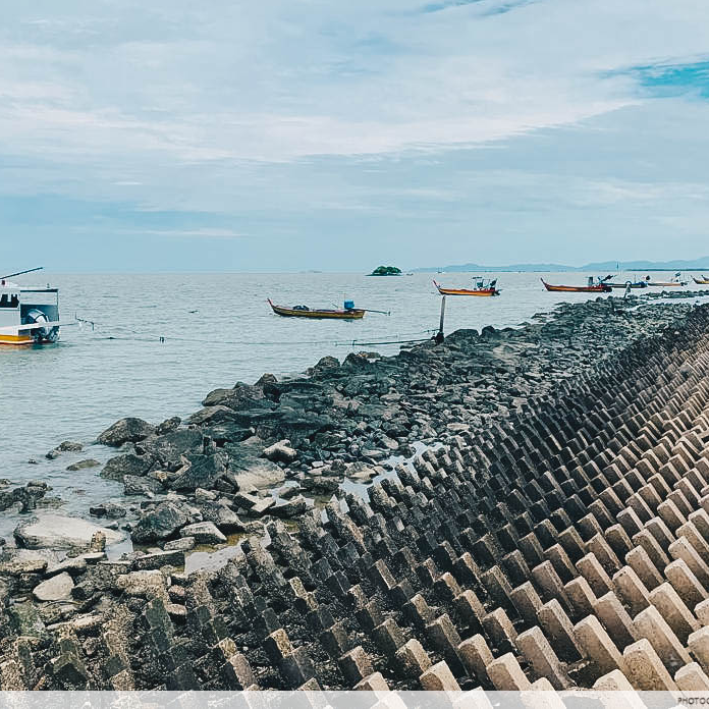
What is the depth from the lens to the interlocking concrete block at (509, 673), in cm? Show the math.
Edges: (487, 673), (525, 674)
Actual size across the view ≈ 20.7 cm
Apparent size = √((525 − 487)² + (674 − 673)²) = 38 px
Focal length ≈ 720 px
Depth = focal length × actual size / apparent size = 720 × 20.7 / 38 = 392.2 cm
